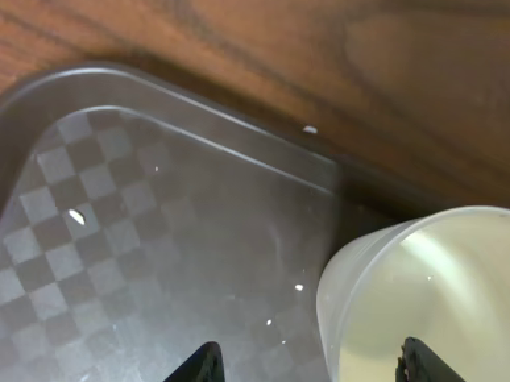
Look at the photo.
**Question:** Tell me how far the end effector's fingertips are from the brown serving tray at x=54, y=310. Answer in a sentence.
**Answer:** Distance from the claw tips to the brown serving tray is estimated at 13.0 cm.

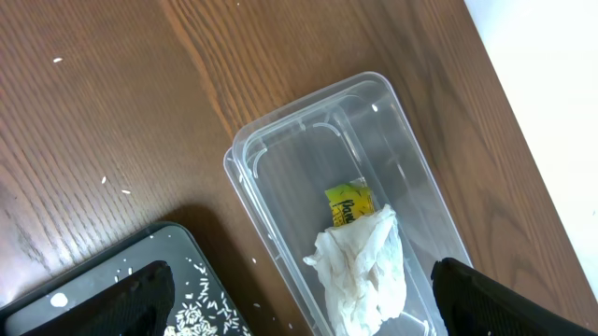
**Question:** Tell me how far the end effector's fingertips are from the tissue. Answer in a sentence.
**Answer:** Distance from the claw tips to the tissue is estimated at 21.6 cm.

